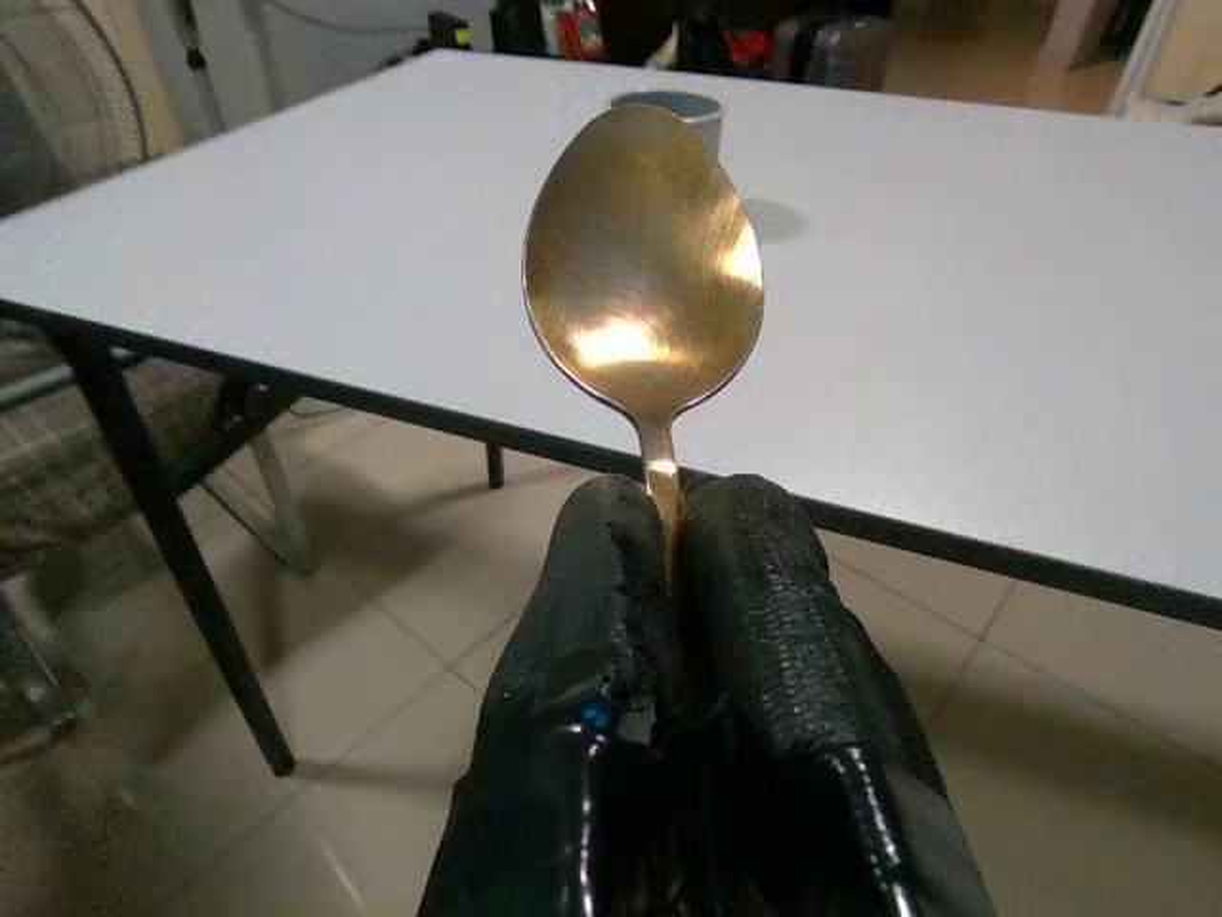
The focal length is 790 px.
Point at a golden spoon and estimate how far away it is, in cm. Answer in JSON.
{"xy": [644, 268], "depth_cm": 12.7}
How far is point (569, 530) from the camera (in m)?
0.08
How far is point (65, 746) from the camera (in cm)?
89.5
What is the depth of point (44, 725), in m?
0.92
